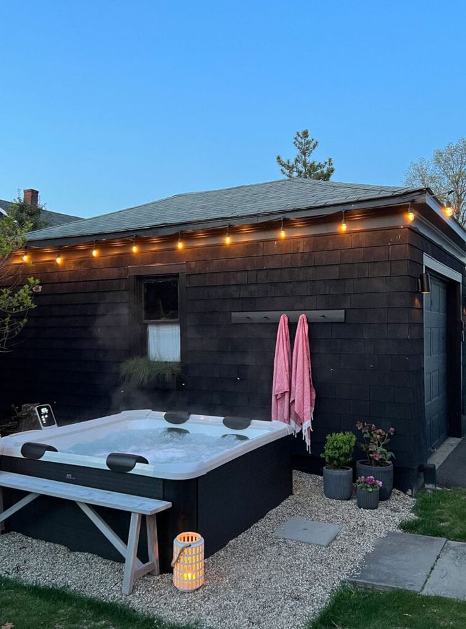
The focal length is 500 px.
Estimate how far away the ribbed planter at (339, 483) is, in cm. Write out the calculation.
Endpoints: (337, 469), (337, 500)
Real size ~ 28.0 cm
Apparent size = 500 - 469 = 31 px
Distance from the camera = focal length * real size / apparent size = 500 * 28.0 / 31 = 451.6 cm
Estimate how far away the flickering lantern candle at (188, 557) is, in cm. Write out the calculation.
Endpoints: (188, 531), (189, 591)
Real size ~ 34.4 cm
Apparent size = sqrt((189 - 188)**2 + (591 - 531)**2) = 60 px
Distance from the camera = focal length * real size / apparent size = 500 * 34.4 / 60 = 286.7 cm
